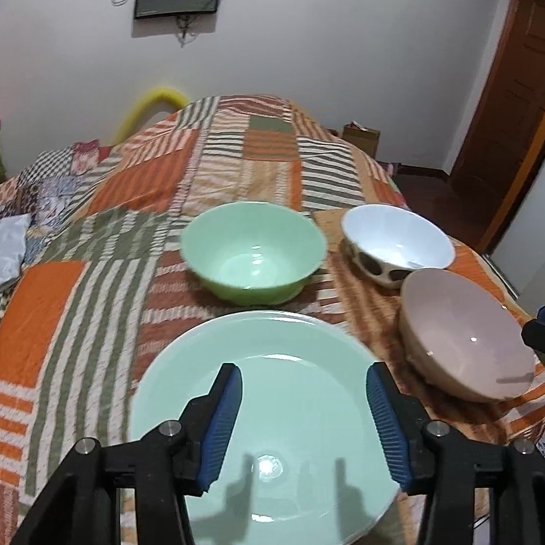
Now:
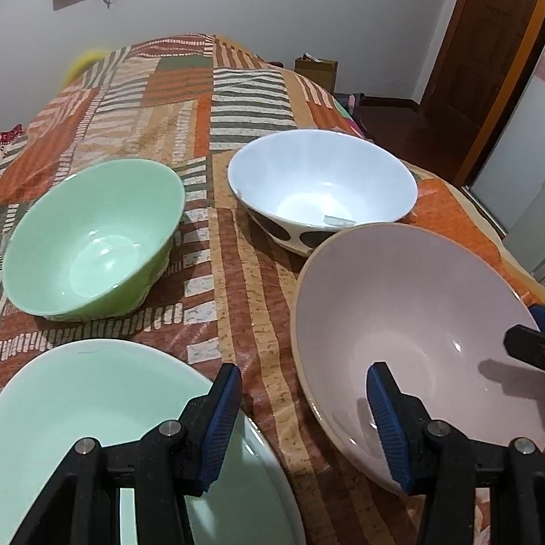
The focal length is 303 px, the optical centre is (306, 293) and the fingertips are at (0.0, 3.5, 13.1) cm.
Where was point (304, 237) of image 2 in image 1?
[392, 273]
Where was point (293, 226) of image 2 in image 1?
[387, 265]
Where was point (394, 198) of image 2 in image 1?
[436, 257]
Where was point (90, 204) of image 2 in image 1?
[239, 229]
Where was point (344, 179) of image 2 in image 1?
[407, 242]
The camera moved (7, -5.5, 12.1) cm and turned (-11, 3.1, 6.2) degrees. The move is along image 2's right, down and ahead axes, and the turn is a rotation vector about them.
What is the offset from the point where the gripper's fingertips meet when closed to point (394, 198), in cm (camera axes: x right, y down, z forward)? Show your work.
In image 1: (436, 257)
Lens distortion: too large to triangulate
Depth by eye ≈ 22.1 cm
Right of the camera ≈ 6.8 cm
Down from the camera ≈ -7.4 cm
From the fingertips = (right, down, depth) - fingertips = (6.8, -7.4, 22.1) - (0.0, 3.5, 13.1) = (6.8, -10.9, 9.0) cm
Between the fingers? no
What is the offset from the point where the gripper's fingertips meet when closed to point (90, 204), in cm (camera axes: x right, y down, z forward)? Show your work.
In image 1: (239, 229)
Lens distortion: too large to triangulate
Depth by eye ≈ 19.2 cm
Right of the camera ≈ -17.4 cm
Down from the camera ≈ -7.2 cm
From the fingertips = (right, down, depth) - fingertips = (-17.4, -7.2, 19.2) - (0.0, 3.5, 13.1) = (-17.4, -10.7, 6.1) cm
Between the fingers? no
